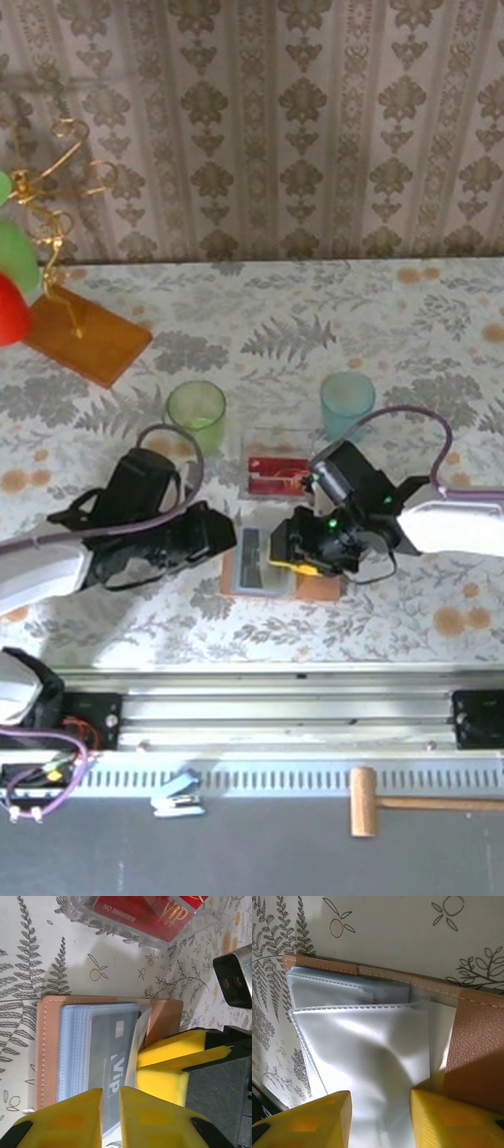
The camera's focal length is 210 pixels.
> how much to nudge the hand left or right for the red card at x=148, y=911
From here, 2.4 cm right.
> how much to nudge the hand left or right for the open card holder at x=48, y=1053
From here, 3.5 cm left.
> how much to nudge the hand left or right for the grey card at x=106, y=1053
From here, 0.3 cm left.
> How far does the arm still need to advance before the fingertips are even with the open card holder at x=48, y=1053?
It's 2.5 cm.
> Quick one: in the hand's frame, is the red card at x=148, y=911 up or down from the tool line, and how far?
Shift 7.9 cm up to line up.
